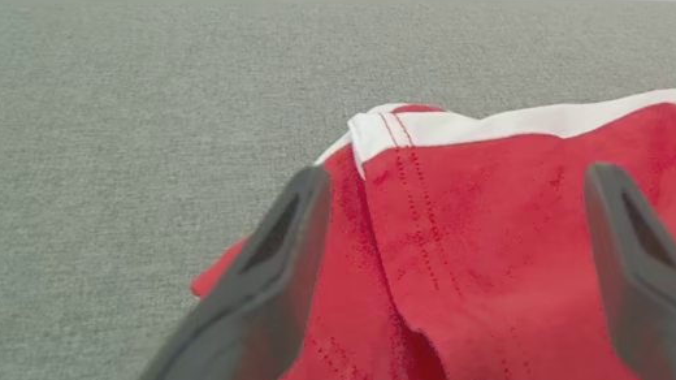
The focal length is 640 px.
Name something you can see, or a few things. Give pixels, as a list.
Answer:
- shorts [529, 349]

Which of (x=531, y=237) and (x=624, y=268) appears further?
(x=531, y=237)

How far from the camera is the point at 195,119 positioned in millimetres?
279

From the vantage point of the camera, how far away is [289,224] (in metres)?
0.095

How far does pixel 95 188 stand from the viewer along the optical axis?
24.4 centimetres

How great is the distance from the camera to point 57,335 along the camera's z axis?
0.198 meters

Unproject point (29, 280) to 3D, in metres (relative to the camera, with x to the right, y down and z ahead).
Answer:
(-0.094, 0.028, 0.212)

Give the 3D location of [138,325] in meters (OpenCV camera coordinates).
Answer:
(-0.058, 0.040, 0.200)

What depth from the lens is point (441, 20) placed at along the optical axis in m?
0.381

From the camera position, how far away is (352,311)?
0.633 feet

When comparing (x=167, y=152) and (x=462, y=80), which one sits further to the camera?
(x=462, y=80)

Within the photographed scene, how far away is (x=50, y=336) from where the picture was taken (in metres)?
0.198

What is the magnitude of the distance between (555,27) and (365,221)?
9.58 inches

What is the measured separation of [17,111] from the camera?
0.925ft

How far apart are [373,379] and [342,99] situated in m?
0.149

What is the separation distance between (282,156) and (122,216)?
62 mm

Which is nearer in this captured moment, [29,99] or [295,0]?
[29,99]

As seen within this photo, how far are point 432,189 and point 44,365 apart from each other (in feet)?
0.401
